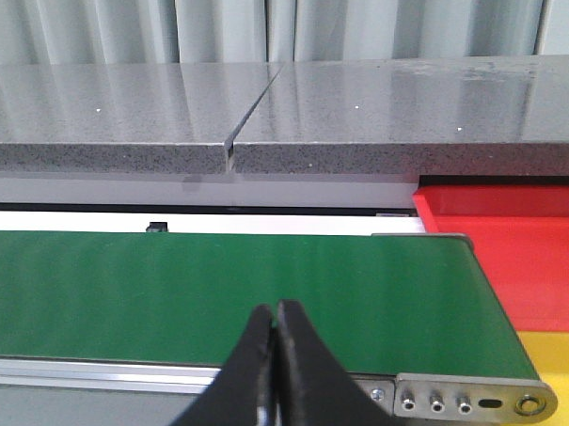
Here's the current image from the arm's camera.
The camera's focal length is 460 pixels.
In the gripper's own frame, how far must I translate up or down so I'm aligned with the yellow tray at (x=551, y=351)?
Down by 13.7 cm.
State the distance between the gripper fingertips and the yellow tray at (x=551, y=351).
29.8 cm.
